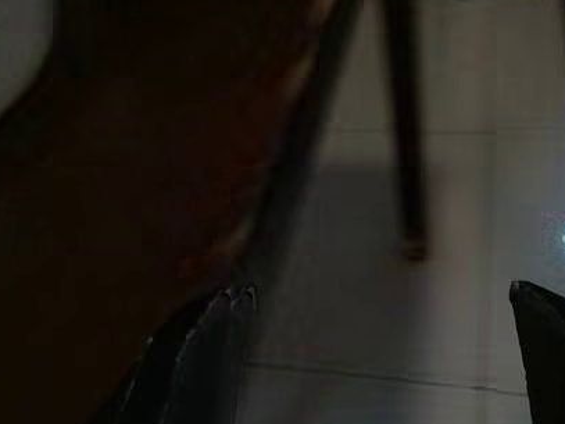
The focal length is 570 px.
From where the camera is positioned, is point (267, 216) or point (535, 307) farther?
point (267, 216)

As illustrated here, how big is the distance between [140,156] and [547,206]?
2.806 ft

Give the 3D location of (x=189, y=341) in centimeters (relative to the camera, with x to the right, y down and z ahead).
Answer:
(-1.4, 1.9, 8.5)

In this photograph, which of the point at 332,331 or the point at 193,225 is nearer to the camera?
the point at 193,225

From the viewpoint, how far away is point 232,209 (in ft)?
0.609

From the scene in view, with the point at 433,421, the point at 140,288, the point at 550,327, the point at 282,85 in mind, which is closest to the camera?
the point at 550,327

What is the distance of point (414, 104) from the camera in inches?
27.72

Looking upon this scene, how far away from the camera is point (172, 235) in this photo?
18.4 centimetres

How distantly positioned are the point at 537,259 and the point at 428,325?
0.205 m

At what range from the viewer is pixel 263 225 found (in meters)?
0.193

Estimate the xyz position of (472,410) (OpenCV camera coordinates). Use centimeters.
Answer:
(26.0, 27.1, 74.8)

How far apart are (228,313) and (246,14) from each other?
0.192 metres

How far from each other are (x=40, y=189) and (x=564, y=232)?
0.854 metres

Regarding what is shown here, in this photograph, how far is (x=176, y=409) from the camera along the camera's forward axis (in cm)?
7.5

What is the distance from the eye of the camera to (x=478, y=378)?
771 mm

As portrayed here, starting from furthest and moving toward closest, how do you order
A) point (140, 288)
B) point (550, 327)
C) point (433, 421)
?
point (433, 421) → point (140, 288) → point (550, 327)

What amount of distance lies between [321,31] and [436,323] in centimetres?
67.4

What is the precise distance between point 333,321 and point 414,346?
0.130 m

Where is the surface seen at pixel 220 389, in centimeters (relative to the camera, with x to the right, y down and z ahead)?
(-1.0, 3.0, 9.7)

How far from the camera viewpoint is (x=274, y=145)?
0.201 metres

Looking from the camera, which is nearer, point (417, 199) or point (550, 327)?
point (550, 327)

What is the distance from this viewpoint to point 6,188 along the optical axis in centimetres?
21.6

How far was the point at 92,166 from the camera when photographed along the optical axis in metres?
0.216
